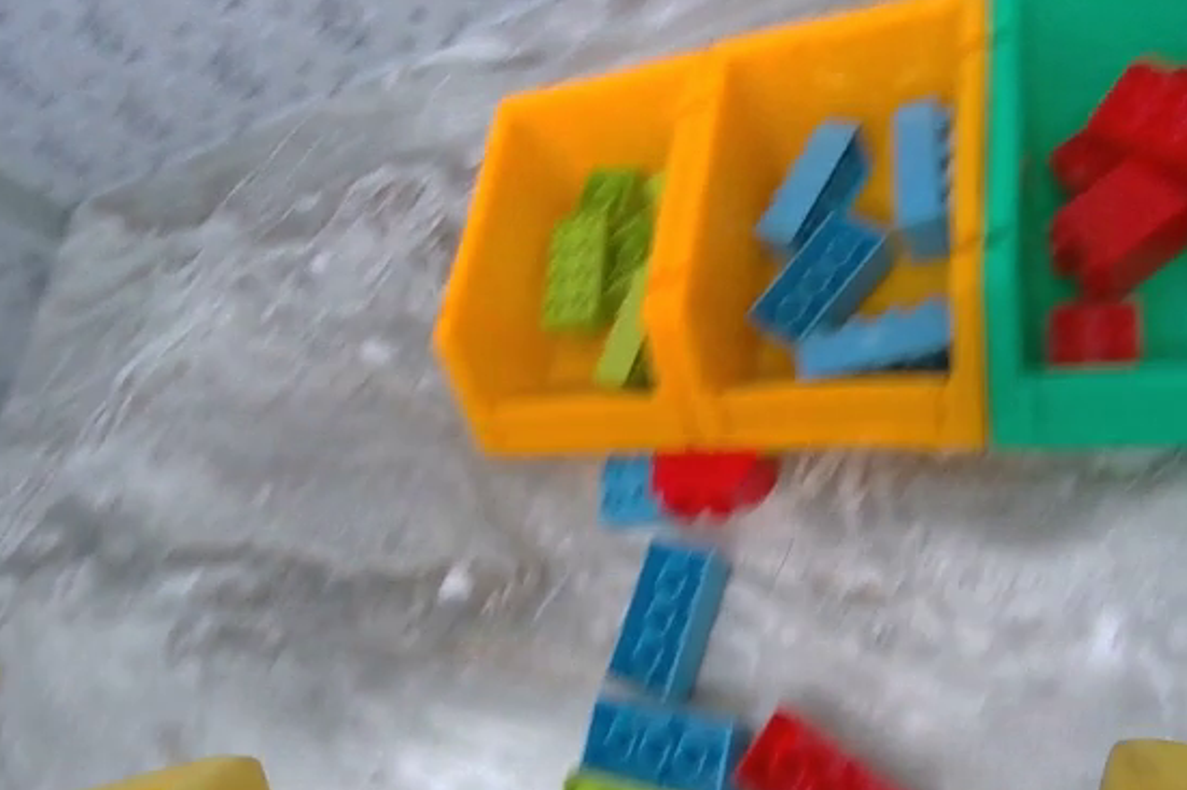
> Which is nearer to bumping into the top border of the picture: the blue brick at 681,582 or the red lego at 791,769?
The blue brick.
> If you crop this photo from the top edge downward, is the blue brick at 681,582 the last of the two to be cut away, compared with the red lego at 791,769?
No.
